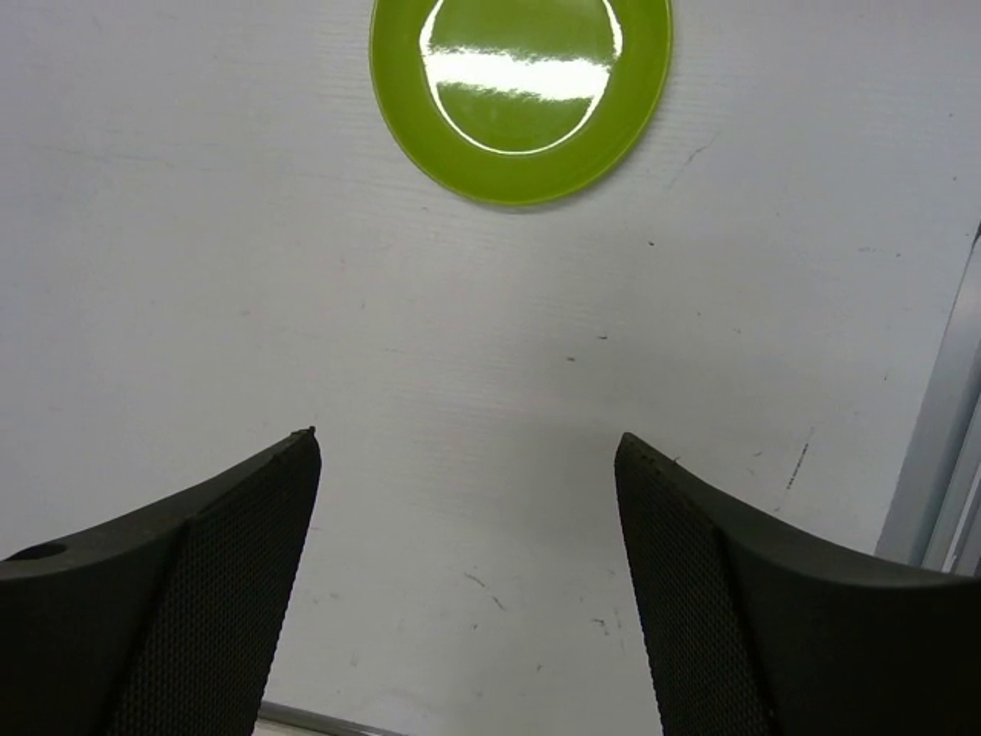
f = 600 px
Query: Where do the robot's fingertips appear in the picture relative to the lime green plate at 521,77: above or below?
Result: Below.
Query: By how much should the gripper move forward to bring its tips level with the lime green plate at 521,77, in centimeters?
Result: Approx. 23.5 cm.
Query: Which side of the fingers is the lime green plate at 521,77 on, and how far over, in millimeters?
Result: Right 21 mm.
